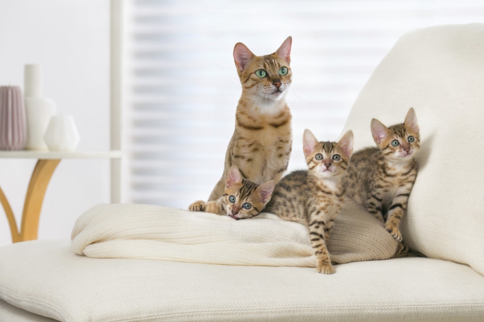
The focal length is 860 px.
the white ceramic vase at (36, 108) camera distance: 8 ft
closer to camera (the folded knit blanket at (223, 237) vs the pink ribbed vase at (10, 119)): The folded knit blanket
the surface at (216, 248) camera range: 5 ft
